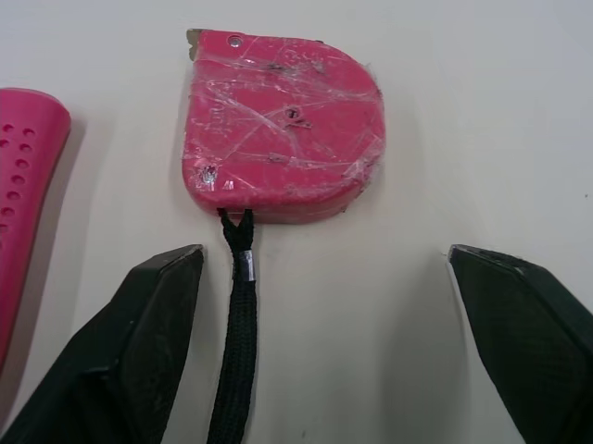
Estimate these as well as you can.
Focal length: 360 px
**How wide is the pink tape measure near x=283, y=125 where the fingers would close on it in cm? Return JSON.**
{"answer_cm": 5.7}

